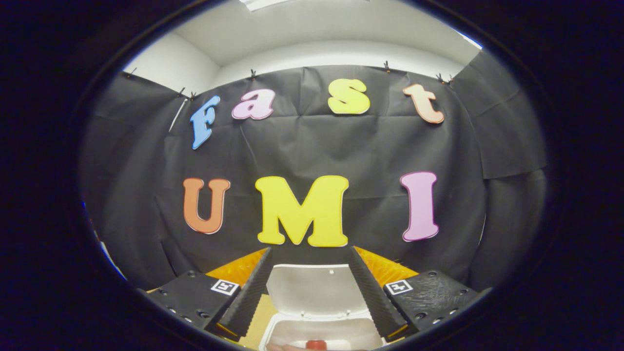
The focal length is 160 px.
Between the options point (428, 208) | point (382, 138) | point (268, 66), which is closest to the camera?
point (428, 208)

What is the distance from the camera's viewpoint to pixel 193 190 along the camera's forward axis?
599 millimetres

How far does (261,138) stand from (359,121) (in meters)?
0.413

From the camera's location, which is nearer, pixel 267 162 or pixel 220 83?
pixel 267 162

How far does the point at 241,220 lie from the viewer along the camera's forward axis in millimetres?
572

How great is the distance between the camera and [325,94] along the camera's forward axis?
0.603 meters

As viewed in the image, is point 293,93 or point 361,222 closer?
point 361,222

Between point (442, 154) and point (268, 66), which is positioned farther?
point (268, 66)

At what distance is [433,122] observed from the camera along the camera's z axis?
0.499 m

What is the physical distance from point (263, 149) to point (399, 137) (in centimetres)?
55.4

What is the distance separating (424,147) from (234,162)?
81.0cm

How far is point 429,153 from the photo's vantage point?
1.642 ft

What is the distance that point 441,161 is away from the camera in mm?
478

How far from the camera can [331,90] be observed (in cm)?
60.1

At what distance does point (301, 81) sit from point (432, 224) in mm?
926

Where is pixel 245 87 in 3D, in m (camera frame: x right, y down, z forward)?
(-0.390, -0.615, 0.677)

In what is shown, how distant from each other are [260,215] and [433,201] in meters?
0.682

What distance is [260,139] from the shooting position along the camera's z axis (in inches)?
23.88

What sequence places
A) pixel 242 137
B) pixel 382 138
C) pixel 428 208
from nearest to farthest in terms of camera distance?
pixel 428 208
pixel 382 138
pixel 242 137

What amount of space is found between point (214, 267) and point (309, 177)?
697 millimetres

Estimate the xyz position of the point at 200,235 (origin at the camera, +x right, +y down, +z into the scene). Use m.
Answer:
(-0.547, 0.299, 0.565)

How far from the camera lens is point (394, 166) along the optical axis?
536mm

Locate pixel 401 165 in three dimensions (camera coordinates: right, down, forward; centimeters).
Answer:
(33.8, -6.9, 52.9)
